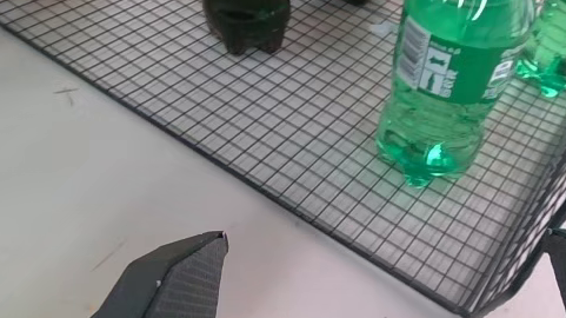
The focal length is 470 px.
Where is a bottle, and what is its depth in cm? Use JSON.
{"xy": [466, 20], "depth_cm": 20.8}
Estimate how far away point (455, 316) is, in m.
0.245
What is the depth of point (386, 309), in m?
0.242
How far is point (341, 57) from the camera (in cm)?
35.7
